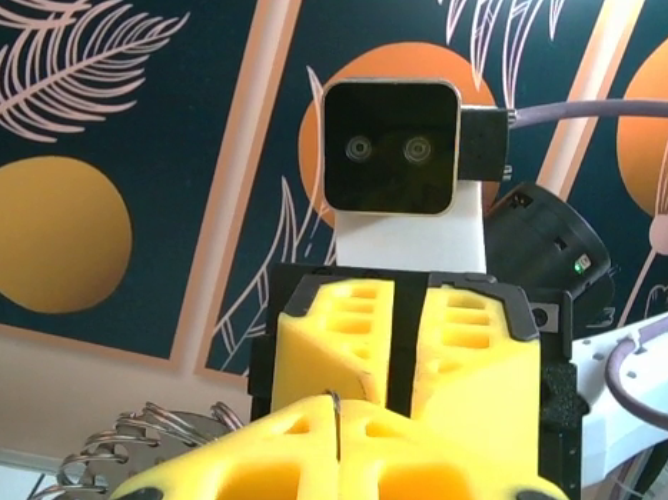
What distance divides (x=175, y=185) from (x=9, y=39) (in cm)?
21.3

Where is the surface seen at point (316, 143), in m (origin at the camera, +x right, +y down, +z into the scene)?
(-0.018, -0.115, 0.604)

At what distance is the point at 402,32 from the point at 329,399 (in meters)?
0.549

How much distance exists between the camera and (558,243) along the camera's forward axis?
250 millimetres

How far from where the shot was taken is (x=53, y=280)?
0.622 m

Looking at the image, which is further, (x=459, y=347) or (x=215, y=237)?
(x=215, y=237)

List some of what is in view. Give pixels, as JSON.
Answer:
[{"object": "fringe", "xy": [143, 442]}]

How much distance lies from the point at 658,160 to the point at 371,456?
0.697m

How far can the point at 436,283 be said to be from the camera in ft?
0.536

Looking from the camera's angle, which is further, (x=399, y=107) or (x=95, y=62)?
(x=95, y=62)

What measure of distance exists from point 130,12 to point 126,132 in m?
0.119

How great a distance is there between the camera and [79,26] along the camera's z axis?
543 mm

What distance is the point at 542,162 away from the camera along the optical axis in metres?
0.635

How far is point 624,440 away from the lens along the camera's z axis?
297 millimetres

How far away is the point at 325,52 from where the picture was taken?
57.3 centimetres

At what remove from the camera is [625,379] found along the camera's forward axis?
0.306 meters

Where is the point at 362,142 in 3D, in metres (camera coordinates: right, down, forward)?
(0.009, -0.034, 0.179)

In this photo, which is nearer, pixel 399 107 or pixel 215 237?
pixel 399 107
